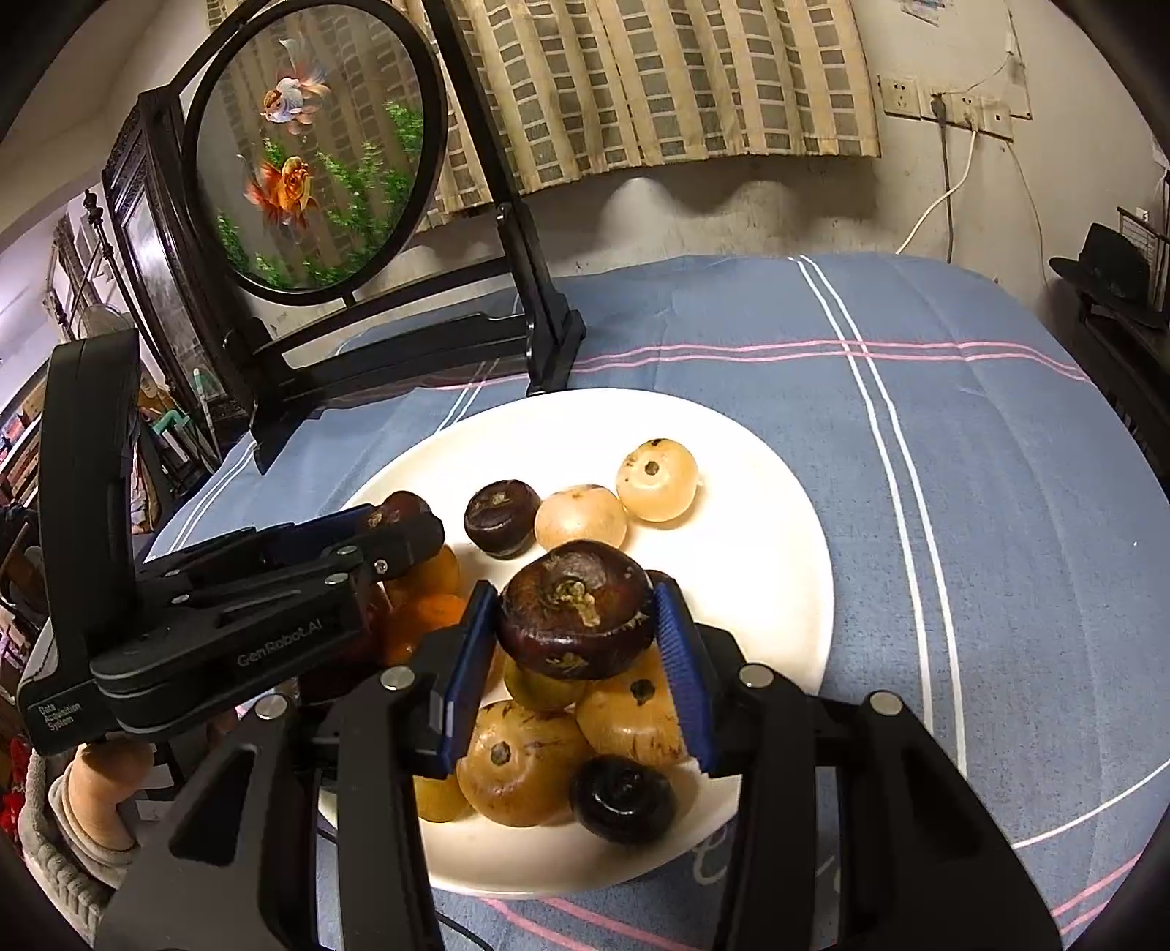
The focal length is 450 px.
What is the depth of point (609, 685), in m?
0.130
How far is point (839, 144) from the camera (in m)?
0.505
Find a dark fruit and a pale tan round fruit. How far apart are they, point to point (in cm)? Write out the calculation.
Dark fruit: at (578, 609), depth ≈ 10.7 cm
Pale tan round fruit: at (659, 473), depth ≈ 19.3 cm
Difference in the image plane ≈ 4.9 cm
Depth difference = 19.3 − 10.7 = 8.6 cm
Straight-line distance = √(difference in the image plane² + depth difference²) = √(4.9² + 8.6²) = 9.9 cm
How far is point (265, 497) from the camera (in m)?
0.349
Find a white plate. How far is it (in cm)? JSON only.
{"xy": [749, 553], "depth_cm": 17.5}
